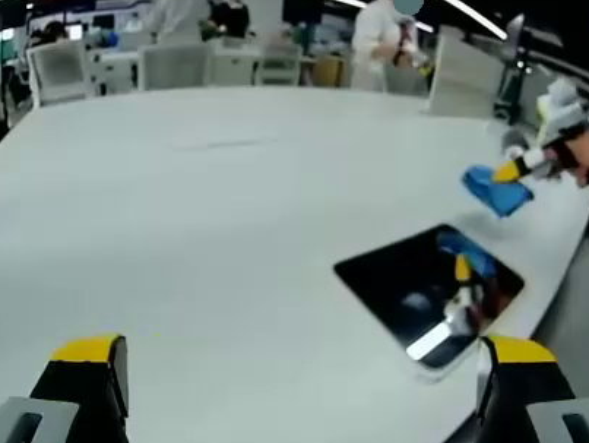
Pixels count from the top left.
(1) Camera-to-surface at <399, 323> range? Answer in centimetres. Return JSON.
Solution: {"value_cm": 27.1}
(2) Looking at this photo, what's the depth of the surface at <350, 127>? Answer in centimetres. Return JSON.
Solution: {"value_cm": 83.1}
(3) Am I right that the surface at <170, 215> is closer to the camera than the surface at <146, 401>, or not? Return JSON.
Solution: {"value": false}
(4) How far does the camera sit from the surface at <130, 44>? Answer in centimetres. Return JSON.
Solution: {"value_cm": 360.5}
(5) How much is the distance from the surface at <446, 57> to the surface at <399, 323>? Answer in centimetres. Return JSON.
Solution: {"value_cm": 124.1}
